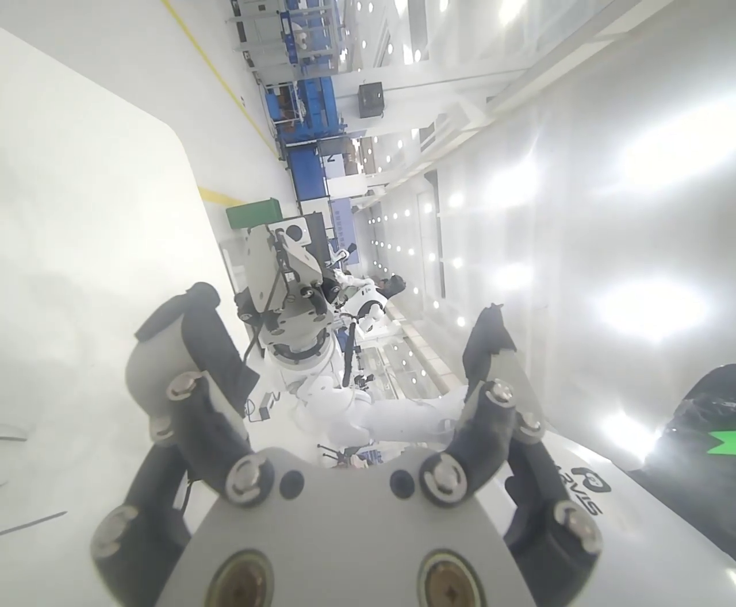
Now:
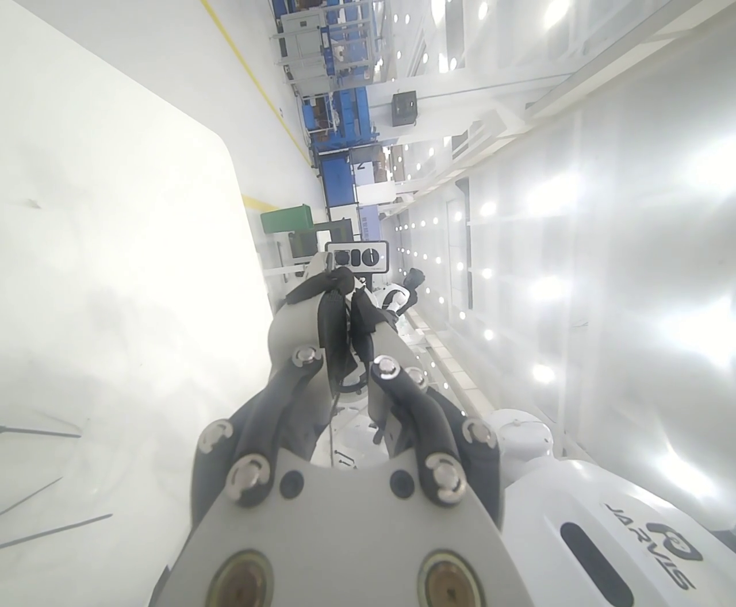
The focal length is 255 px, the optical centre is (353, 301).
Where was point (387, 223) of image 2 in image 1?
[360, 216]
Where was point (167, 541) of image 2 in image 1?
hidden
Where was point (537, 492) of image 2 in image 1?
hidden
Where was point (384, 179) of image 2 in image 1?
[355, 172]
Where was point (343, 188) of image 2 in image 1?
[313, 181]
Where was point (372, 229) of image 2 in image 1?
[345, 222]
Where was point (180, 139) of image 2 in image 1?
[127, 125]
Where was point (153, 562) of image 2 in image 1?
hidden
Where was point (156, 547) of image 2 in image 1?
hidden
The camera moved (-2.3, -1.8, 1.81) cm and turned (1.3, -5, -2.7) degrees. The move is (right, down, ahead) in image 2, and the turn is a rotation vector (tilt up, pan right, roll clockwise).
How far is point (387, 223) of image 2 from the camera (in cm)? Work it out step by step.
Match in image 1: (360, 216)
Lens distortion: small
Without the rotation = (360, 216) rotated by (-1.3, 5, 2.7) degrees = (386, 223)
Shift in x = 386 - 387 = -1 px, too small to triangulate
Depth by eye ≈ 666.9 cm
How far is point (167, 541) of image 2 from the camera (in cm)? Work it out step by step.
Match in image 1: hidden, so can't triangulate
Depth by eye ≈ 31.7 cm
